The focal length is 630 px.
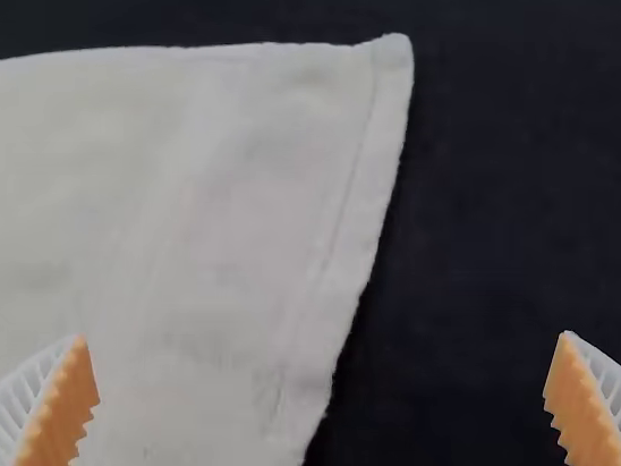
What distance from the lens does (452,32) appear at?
0.750 feet

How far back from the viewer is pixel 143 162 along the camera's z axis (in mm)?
229

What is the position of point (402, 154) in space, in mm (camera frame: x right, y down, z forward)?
(30, -26, 204)

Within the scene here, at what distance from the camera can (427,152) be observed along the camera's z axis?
7.97 inches

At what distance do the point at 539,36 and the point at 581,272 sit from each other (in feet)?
0.336

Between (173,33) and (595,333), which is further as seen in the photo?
(173,33)

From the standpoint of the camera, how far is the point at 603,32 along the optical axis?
0.697ft

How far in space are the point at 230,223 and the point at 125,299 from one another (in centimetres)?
4.3

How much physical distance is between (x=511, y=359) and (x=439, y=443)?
0.100 feet

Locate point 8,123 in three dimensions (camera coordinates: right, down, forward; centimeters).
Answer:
(-14.9, -5.6, 27.0)

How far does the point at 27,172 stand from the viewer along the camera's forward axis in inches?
9.67

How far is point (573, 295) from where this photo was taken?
165mm

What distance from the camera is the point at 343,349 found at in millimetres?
175

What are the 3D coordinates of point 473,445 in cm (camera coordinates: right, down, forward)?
(4.3, 5.6, 15.2)

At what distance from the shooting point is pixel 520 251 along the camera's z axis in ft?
0.579

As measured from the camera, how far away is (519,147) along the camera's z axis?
0.639 feet

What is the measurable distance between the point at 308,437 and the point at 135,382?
0.188 feet

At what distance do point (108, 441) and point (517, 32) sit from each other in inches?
8.18

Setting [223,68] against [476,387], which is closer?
[476,387]

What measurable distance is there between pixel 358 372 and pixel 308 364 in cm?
1.4

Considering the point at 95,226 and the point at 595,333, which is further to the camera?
the point at 95,226
